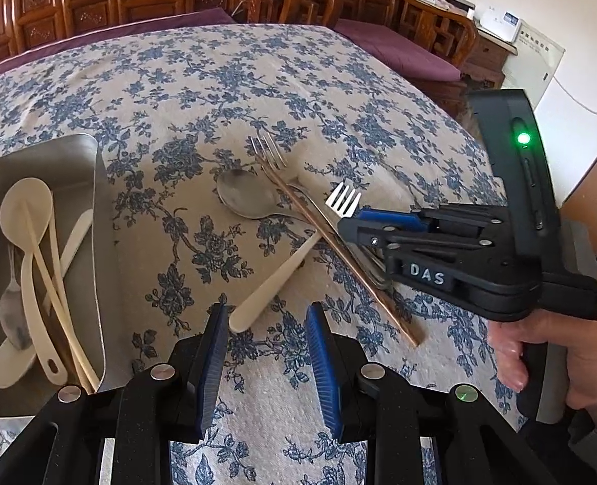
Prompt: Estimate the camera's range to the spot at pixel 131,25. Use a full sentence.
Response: From where the picture was taken, the spot at pixel 131,25 is about 81.2 cm away.

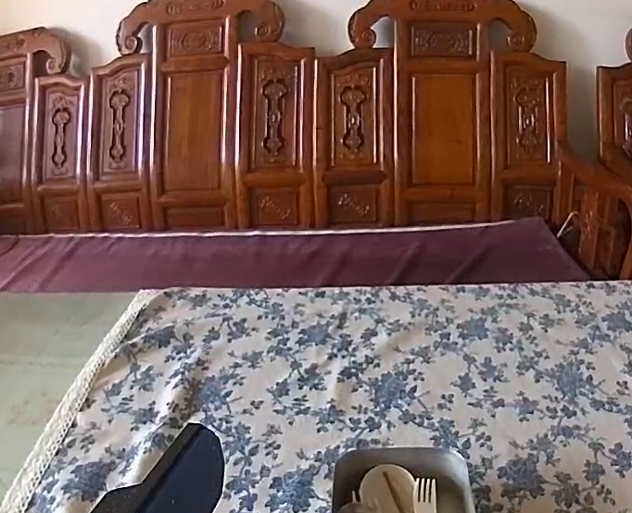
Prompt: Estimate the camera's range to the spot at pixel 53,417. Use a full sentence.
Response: From where the picture was taken, the spot at pixel 53,417 is about 67.3 cm away.

